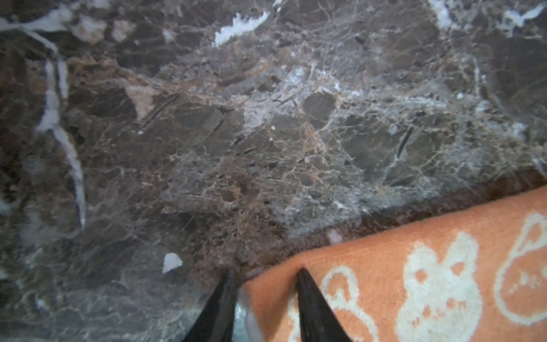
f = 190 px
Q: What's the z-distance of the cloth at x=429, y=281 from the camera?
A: Depth: 9.8 cm.
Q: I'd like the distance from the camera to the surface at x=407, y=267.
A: Maybe 9.5 cm.
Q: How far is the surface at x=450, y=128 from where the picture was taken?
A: 10.3 cm, roughly.
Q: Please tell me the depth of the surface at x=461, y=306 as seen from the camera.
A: The surface at x=461, y=306 sits about 10.2 cm away.
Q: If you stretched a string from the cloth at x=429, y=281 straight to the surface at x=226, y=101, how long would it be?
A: About 13.3 cm apart.
